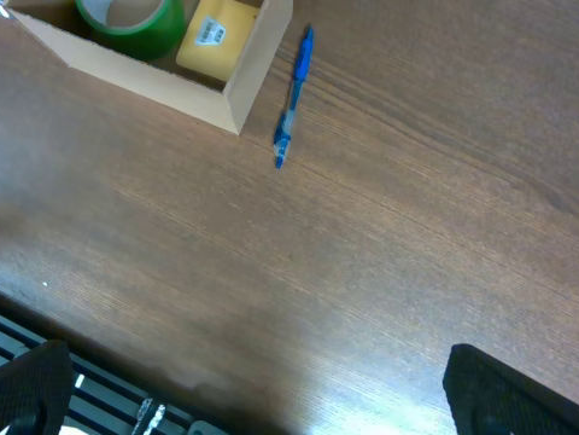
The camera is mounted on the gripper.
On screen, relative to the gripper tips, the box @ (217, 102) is higher.
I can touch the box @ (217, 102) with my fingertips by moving 3.6 cm to the left, 2.5 cm up and 24.5 cm forward.
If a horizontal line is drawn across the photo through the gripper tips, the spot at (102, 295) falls above it.
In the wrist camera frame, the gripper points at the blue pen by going up.
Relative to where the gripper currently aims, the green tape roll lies 11.2 cm to the left and 7.2 cm up.
